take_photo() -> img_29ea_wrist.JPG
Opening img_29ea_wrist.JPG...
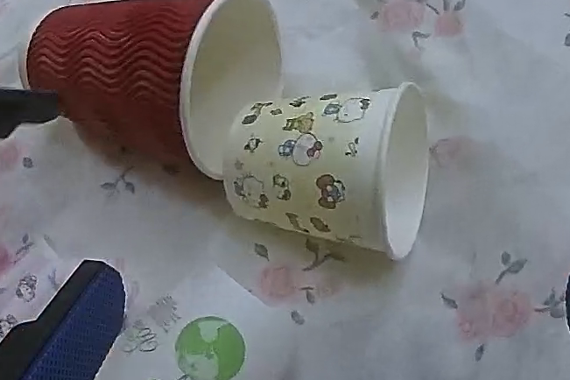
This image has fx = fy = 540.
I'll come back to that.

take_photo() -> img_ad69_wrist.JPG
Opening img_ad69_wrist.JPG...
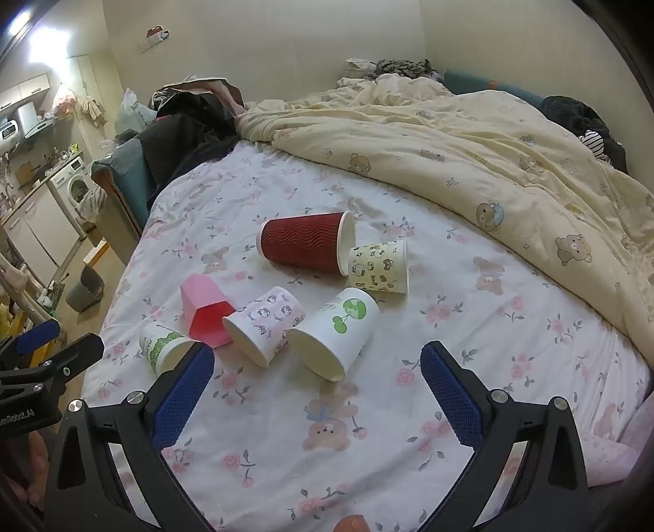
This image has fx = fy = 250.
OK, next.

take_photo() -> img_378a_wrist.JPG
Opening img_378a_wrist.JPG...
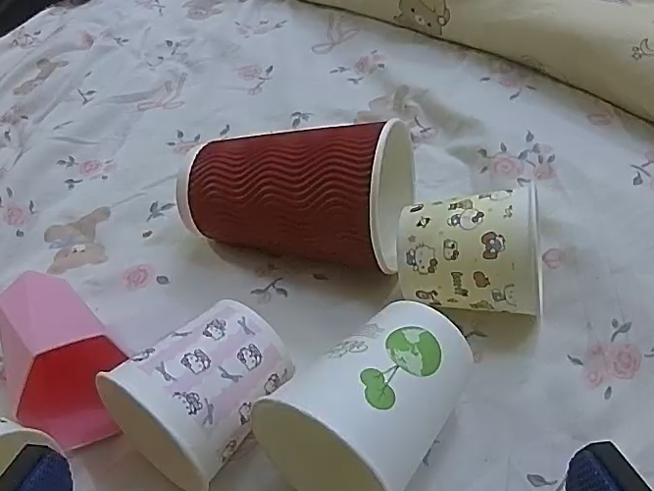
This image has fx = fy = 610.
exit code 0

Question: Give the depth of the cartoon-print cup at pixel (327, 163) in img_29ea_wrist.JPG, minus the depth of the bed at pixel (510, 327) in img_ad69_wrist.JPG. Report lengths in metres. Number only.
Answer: -0.034

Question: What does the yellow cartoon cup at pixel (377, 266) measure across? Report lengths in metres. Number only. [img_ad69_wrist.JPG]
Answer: 0.069

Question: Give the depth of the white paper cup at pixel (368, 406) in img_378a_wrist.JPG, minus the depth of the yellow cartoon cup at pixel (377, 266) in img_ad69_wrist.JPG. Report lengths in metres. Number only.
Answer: -0.065

